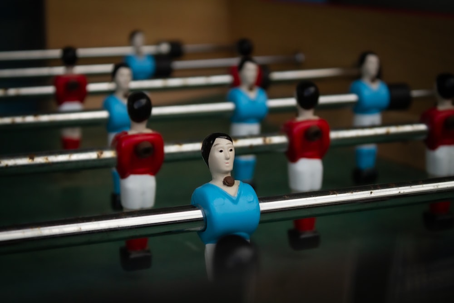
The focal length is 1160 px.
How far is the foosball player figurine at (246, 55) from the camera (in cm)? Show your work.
Opposite edges: (240, 38), (239, 85)
Physical size: about 4.8 cm
Size in pixels = sqrt((240 - 239)^2 + (85 - 38)^2) = 47 px
Distance = focal length * physical size / size in pixels = 1160 * 4.8 / 47 = 118.5 cm
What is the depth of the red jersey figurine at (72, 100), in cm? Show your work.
Opposite edges: (70, 46), (70, 149)
Physical size: about 9.6 cm
Size in pixels = 149 - 46 = 103 px
Distance = focal length * physical size / size in pixels = 1160 * 9.6 / 103 = 108.1 cm
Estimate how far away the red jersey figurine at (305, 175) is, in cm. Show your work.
Opposite edges: (307, 80), (305, 249)
Physical size: about 12.4 cm
Size in pixels = sqrt((307 - 305)^2 + (249 - 80)^2) = 169 px
Distance = focal length * physical size / size in pixels = 1160 * 12.4 / 169 = 85.1 cm
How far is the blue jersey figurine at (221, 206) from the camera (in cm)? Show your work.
Opposite edges: (203, 142), (232, 266)
Physical size: about 7.6 cm
Size in pixels = sqrt((232 - 203)^2 + (266 - 142)^2) = 127 px
Distance = focal length * physical size / size in pixels = 1160 * 7.6 / 127 = 69.4 cm
